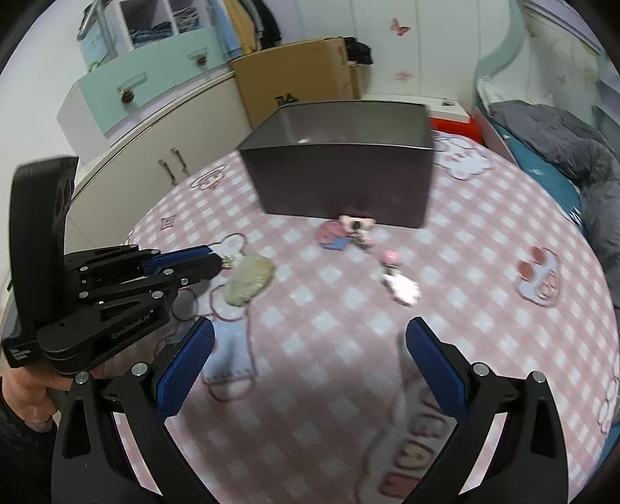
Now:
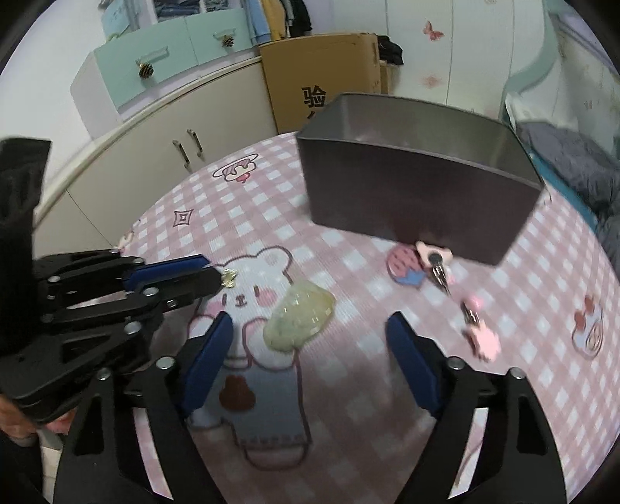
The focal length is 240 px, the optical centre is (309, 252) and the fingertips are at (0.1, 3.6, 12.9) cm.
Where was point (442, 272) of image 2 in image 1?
[359, 235]
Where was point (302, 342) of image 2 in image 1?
[250, 297]
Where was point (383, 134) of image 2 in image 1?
[326, 134]
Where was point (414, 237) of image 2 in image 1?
[339, 212]
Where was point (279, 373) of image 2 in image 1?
[234, 322]
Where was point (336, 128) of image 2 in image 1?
[279, 135]
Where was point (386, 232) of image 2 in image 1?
[320, 212]
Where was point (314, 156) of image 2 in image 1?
[257, 161]
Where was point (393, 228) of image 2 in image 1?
[325, 208]
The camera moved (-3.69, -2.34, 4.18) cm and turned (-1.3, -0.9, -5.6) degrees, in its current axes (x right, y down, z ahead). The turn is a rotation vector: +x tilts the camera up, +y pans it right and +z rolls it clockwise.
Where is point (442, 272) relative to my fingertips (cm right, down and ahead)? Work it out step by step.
Same point in image 1: (359, 235)
Lens distortion: too large to triangulate
Estimated depth ≈ 12.4 cm
Right of the camera ≈ 7.7 cm
Down from the camera ≈ 1.2 cm
From the fingertips = (right, down, depth) − fingertips = (7.7, 1.2, 12.4) − (0.1, 3.6, 12.9) = (7.6, -2.4, -0.5) cm
Is that point where the fingertips would close? no
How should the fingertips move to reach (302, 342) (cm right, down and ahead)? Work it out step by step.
Same point in image 1: (250, 297)
Lens distortion: small
Without the rotation = (250, 297) rotated by (1.3, 0.9, 5.6) degrees = (250, 286)
Shift in y = 286 − 342 = -56 px
Pixels from centre = 286 − 252 = 34 px
Depth = (focal length × move down − pixels from centre × move ahead) / shift = (240 × (-2.34) − 34 × 4.18) / (-56) = (-561.6 − 142.12) / (-56) = -703.72 / (-56) = 12.6 cm
Right of the camera ≈ -0.4 cm
Down from the camera ≈ 4.9 cm
From the fingertips = (right, down, depth) − fingertips = (-0.4, 4.9, 12.6) − (0.1, 3.6, 12.9) = (-0.5, 1.3, -0.3) cm
Is that point where the fingertips would close? maybe
